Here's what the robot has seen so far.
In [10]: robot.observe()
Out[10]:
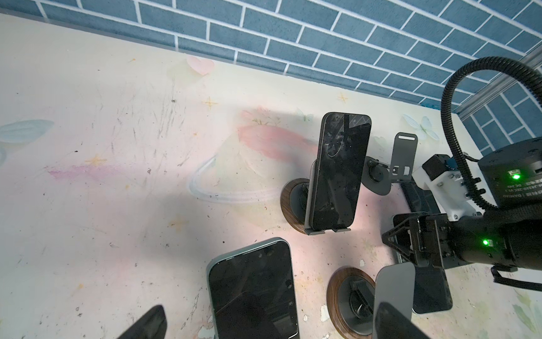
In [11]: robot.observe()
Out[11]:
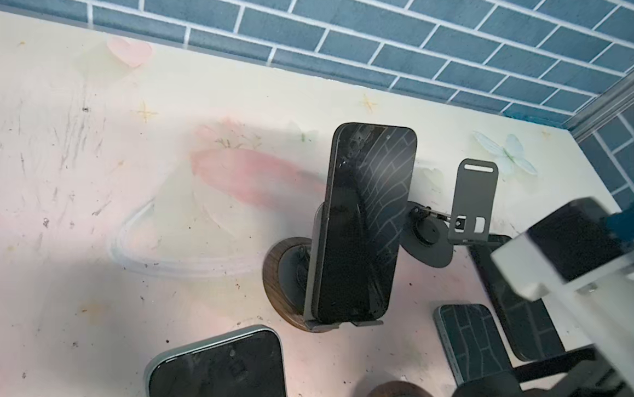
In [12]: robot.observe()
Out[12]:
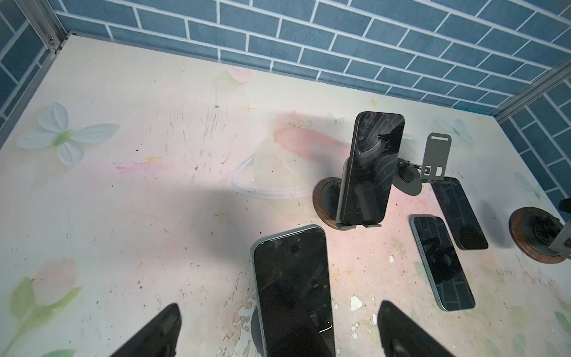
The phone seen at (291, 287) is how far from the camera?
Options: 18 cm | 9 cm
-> 18 cm
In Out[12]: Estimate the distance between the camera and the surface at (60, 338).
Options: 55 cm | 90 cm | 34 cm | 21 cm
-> 21 cm
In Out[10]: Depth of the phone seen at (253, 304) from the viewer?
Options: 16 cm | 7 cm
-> 16 cm
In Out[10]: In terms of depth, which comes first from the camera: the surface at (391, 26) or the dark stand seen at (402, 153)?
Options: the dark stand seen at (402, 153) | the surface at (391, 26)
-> the dark stand seen at (402, 153)
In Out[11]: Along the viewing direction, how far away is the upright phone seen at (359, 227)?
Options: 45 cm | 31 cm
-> 31 cm
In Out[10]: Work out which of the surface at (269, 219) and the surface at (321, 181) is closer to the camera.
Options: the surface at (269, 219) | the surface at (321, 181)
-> the surface at (321, 181)
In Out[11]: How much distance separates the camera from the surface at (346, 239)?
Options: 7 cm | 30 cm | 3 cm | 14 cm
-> 30 cm
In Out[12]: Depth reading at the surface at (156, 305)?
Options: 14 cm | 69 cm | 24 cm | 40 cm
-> 24 cm
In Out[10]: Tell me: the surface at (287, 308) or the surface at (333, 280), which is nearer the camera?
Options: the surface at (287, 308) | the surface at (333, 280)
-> the surface at (287, 308)
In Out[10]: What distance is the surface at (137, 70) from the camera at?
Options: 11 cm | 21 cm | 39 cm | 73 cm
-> 39 cm
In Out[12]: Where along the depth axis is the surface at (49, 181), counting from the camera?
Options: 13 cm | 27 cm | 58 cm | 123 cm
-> 27 cm
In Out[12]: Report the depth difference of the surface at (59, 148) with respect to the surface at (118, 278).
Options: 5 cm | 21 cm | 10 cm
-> 5 cm
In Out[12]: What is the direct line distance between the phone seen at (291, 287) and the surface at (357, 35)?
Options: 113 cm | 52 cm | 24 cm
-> 52 cm
